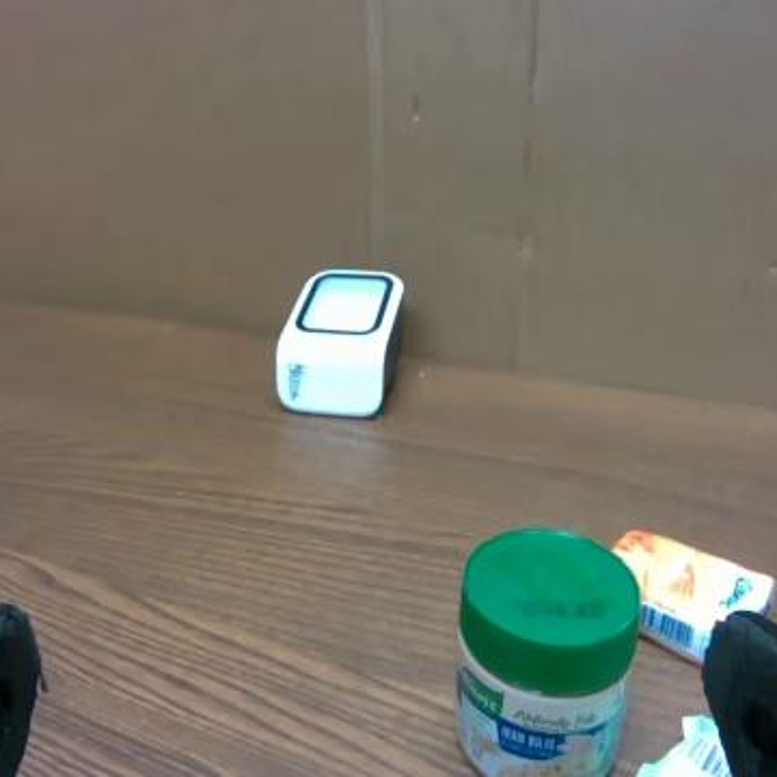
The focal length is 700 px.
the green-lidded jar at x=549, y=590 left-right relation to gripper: right
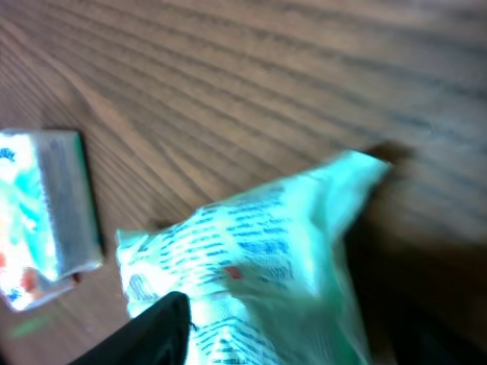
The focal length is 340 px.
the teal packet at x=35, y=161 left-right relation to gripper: left
